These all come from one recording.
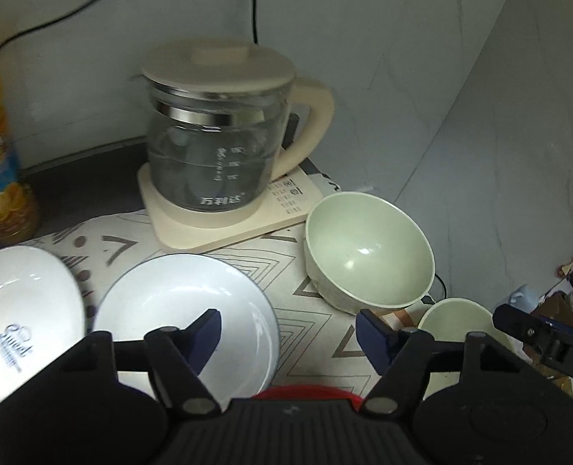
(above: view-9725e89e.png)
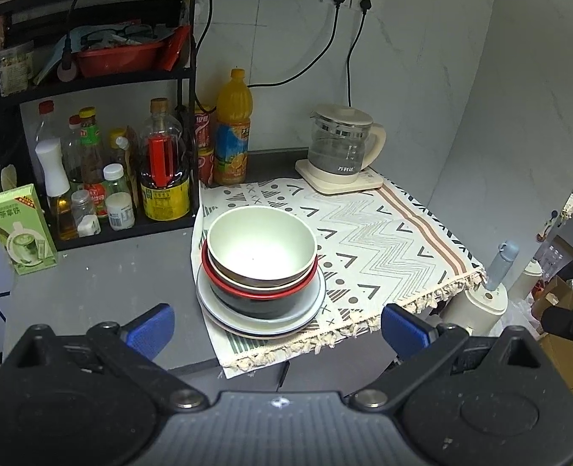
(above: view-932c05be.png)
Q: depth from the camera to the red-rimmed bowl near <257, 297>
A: 15.3 in
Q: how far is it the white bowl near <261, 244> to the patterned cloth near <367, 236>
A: 11.4 in
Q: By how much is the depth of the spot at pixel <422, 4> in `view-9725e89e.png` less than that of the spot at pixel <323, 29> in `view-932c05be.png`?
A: 9.9 in
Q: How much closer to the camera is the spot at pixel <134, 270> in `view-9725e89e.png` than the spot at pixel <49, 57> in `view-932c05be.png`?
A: 4.2 in
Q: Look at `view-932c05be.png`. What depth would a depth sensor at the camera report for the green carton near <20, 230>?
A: 15.8 in
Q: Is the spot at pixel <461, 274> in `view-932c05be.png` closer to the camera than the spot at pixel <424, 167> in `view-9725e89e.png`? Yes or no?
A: Yes
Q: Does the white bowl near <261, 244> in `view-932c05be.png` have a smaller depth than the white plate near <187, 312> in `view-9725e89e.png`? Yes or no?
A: No
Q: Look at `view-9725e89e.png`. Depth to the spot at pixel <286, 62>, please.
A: 11.1 in
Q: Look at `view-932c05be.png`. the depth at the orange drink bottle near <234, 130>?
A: 26.5 in
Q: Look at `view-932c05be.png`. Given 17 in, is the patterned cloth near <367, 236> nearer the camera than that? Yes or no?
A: No
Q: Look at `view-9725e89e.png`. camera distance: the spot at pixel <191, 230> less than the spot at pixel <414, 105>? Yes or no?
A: Yes
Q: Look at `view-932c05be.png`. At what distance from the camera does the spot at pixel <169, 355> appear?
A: 16.2 in
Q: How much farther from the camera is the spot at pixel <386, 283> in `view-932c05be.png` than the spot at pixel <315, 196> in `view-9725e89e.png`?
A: 6.7 in
